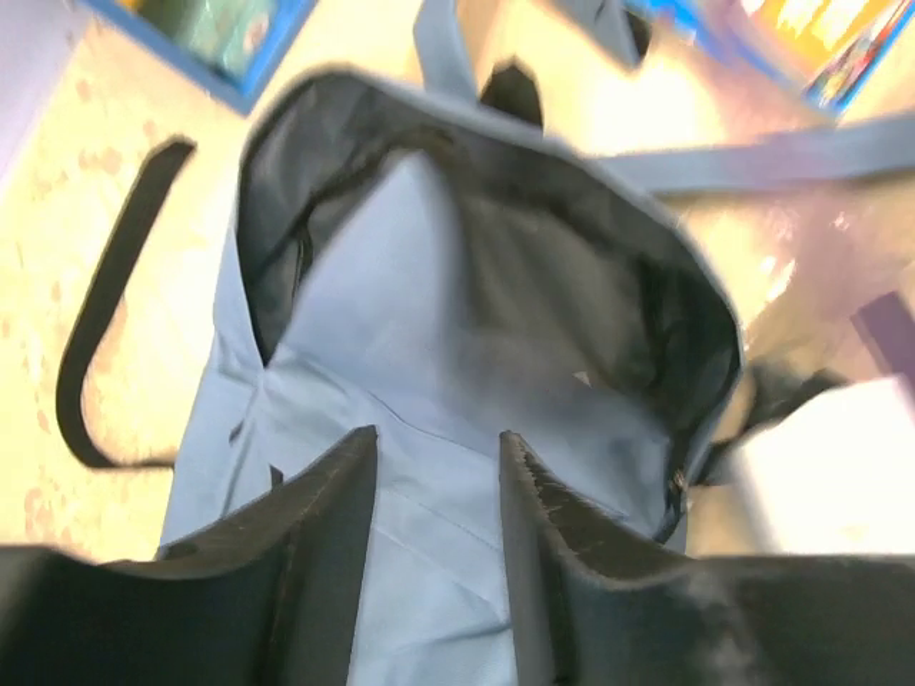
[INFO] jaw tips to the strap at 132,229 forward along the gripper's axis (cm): 31.4
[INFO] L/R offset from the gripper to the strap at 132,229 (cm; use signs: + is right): -27.8
